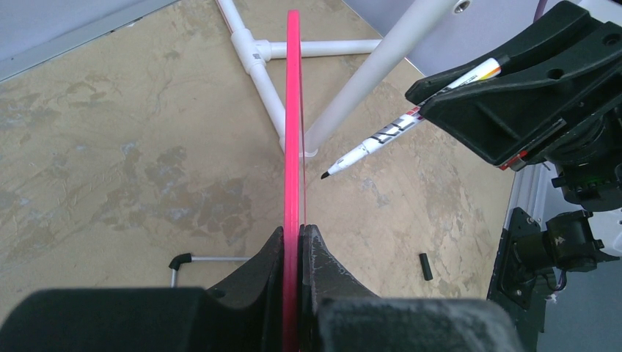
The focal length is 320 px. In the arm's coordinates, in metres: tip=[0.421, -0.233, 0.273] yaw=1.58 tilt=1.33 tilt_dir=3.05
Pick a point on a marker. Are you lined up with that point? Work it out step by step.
Marker: at (486, 70)
Going straight down, the gripper lands at: (223, 294)
Error right in the picture ~ 0.100 m
Error up in the picture ~ 0.097 m
Picture right, in the arm's axes = (cos(yaw), sin(yaw)) = (cos(1.58), sin(1.58)) = (-0.009, 1.000)
Picture up, in the arm's axes = (-sin(yaw), cos(yaw)) = (-1.000, -0.009)
Move = error right * picture right + error up * picture up = 0.100 * (-0.009, 1.000) + 0.097 * (-1.000, -0.009) = (-0.098, 0.099) m
Goal = tip + move = (0.421, -0.233) + (-0.098, 0.099) = (0.323, -0.134) m
Distance to move = sqrt((-0.098)**2 + 0.099**2) = 0.139 m
Lined up (within 0.02 m)? 0.139 >= 0.02, so no
